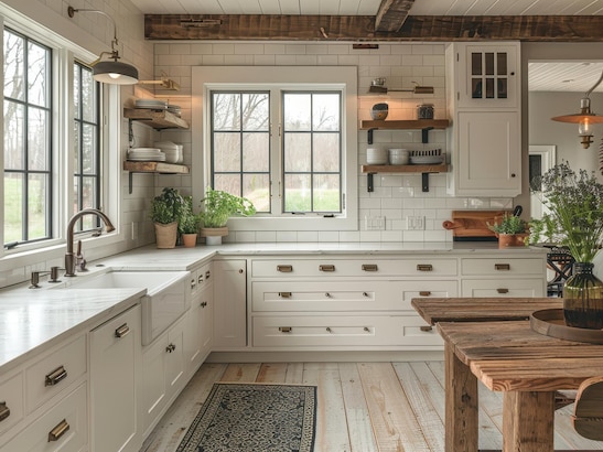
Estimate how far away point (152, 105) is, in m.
4.484
